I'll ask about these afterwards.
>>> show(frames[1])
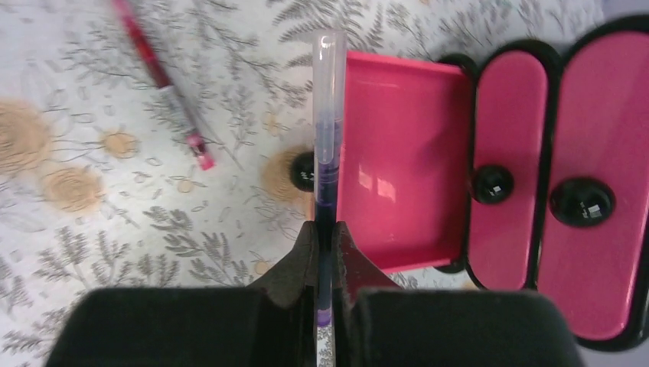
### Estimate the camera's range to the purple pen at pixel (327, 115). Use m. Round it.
Approx. 0.12 meters

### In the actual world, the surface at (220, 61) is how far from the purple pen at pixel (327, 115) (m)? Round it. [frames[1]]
Approx. 0.15 meters

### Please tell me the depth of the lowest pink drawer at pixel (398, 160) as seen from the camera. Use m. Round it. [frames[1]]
Approx. 0.30 meters

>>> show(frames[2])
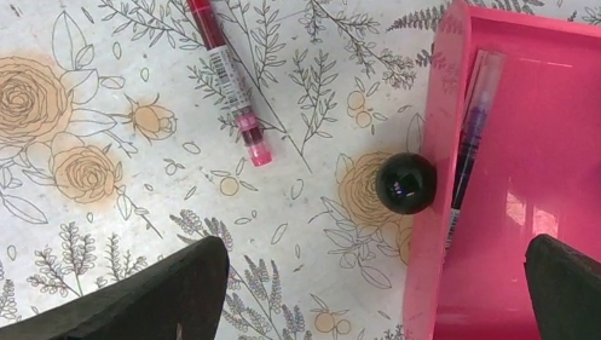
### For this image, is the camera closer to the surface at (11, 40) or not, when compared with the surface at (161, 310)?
Nope

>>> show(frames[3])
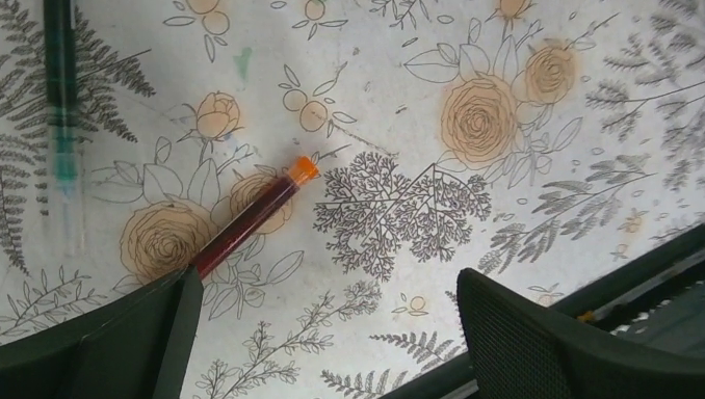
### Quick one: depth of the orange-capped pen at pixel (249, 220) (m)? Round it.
Approx. 0.18 meters

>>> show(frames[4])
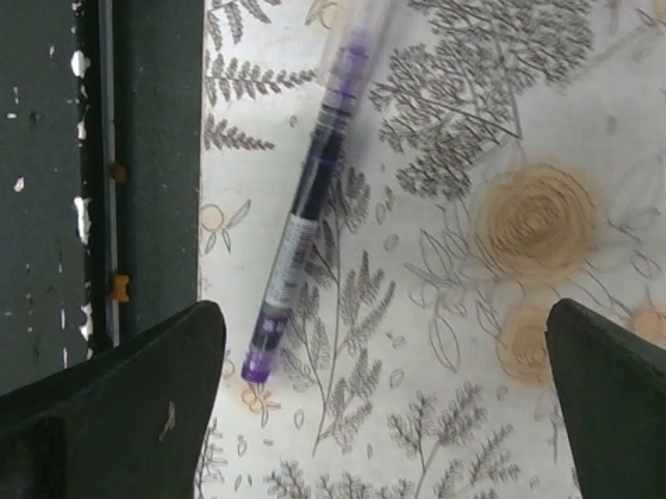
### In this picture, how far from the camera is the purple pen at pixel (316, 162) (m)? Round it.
Approx. 0.18 meters

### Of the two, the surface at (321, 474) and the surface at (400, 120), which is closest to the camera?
The surface at (400, 120)

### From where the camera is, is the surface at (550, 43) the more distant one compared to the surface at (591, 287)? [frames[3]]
Nope

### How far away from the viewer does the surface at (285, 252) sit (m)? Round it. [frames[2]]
Approx. 0.27 meters

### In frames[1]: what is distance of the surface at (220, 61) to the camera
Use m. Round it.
Approx. 0.23 meters

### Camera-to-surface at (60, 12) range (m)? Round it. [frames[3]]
Approx. 0.15 meters

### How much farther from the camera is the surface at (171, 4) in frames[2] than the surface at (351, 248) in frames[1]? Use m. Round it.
0.15 meters

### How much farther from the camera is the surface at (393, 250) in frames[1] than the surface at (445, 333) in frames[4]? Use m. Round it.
0.11 meters

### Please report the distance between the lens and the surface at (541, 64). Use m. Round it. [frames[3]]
Approx. 0.21 meters

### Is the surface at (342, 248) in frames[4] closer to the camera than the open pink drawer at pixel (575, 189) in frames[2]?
Yep

